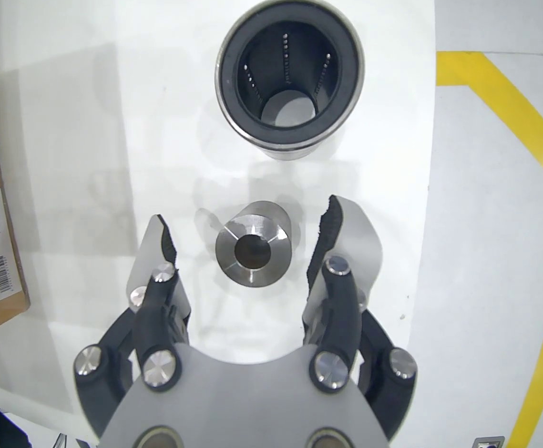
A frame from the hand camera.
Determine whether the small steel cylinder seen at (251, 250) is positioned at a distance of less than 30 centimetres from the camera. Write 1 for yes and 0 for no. 1
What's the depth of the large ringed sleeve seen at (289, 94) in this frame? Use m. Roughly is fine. The large ringed sleeve seen at (289, 94) sits about 0.14 metres away.
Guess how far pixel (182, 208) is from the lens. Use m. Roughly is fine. Pixel (182, 208) sits about 0.16 metres away.
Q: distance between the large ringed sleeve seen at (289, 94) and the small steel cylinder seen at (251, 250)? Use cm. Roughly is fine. Roughly 10 centimetres in a straight line.
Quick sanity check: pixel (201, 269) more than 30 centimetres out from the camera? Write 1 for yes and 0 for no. 0
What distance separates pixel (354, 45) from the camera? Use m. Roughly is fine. About 0.07 metres.
